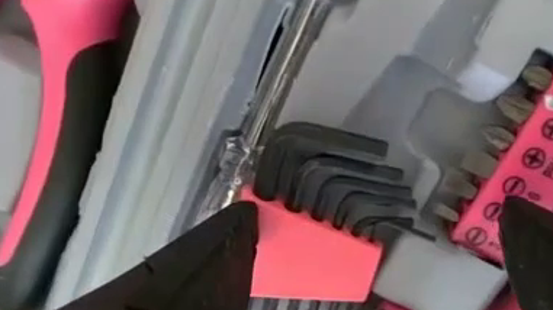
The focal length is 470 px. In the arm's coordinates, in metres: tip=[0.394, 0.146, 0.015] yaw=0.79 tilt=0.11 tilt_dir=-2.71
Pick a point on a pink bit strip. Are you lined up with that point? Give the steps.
Pink bit strip: at (539, 149)
Where the gripper would land: (387, 230)
Error right in the image ≈ 0.033 m
Error up in the image ≈ 0.019 m
Image right, in the arm's axes = (cos(yaw), sin(yaw)) = (cos(0.79), sin(0.79)) = (0.704, 0.710)
Image up, in the arm's axes = (-sin(yaw), cos(yaw)) = (-0.710, 0.704)
Move = error right × image right + error up × image up = 0.033 × (0.704, 0.710) + 0.019 × (-0.710, 0.704) = (0.010, 0.037) m
Target = tip + move = (0.394, 0.146) + (0.010, 0.037) = (0.404, 0.183) m
Distance to move = √(0.010² + 0.037²) = 0.038 m
Lined up (within 0.02 m)? 0.038 ≥ 0.02, so no
